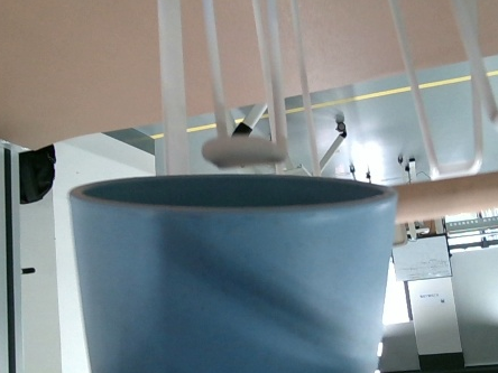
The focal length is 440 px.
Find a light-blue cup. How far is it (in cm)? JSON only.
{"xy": [232, 288], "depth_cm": 7.6}
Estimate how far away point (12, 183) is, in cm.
54.7
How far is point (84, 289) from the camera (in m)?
0.093
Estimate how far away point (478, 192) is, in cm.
14.2
